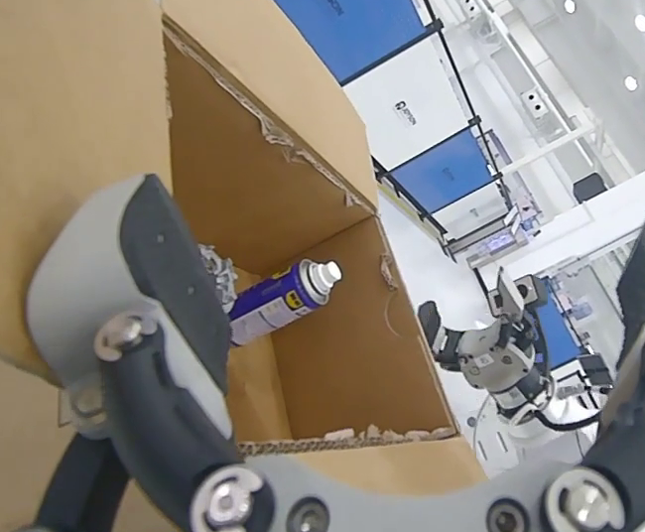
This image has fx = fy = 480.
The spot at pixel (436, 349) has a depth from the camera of 20 inches.
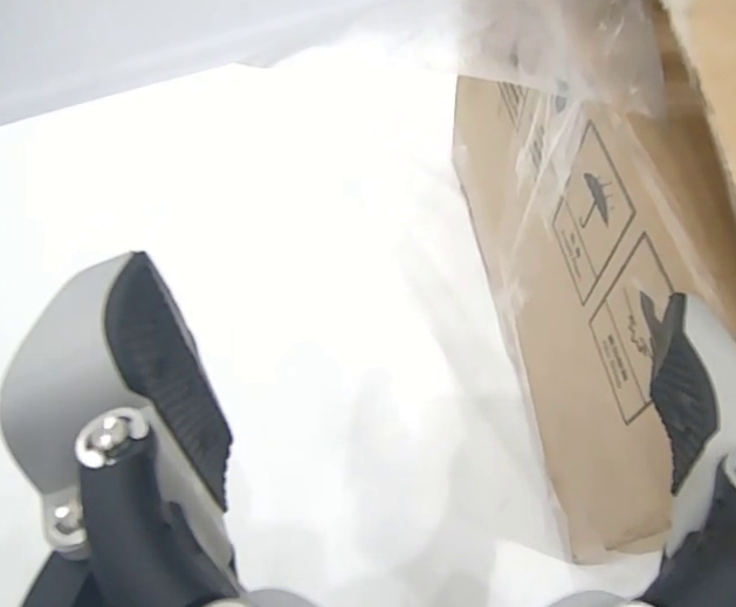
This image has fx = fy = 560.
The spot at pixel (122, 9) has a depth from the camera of 60 inches.
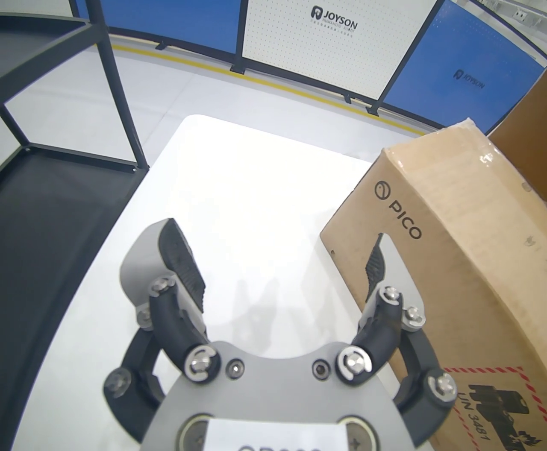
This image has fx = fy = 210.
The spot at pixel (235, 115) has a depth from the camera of 61 inches.
